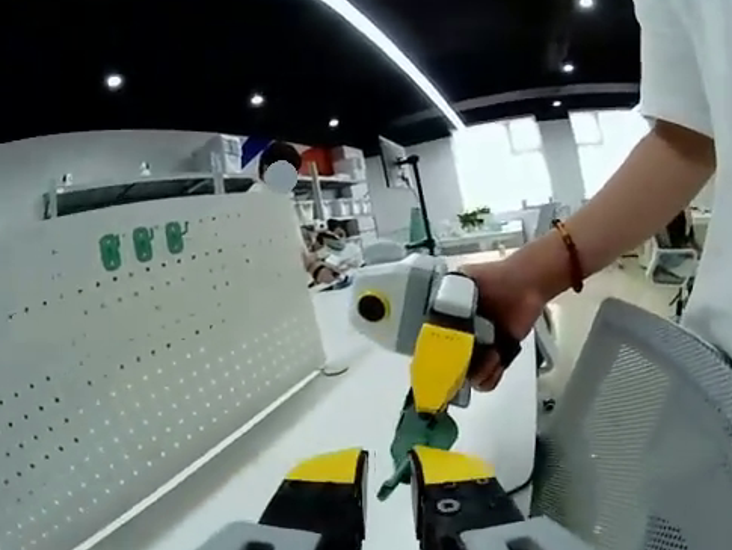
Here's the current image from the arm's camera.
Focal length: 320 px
Need to know how much deeper the spot at (639, 280) is than the white pegboard at (118, 367).
2.40 m.
What's the length of the vector from the spot at (221, 171) to the white pegboard at (118, 367)?
2.70 m.
Is the spot at (276, 525) more than 0.03 m from where the picture was taken? (Y/N)
Y.
How far back from the lens is the spot at (449, 50)?
2.91 m.
Can you tell how far the spot at (221, 171) is from the camera?
2.57 m.
Distance from camera to the spot at (187, 334): does it exceed 0.6 m? (Y/N)
N.
From the spot at (276, 525), how far is the spot at (449, 50)?
4.00 m.
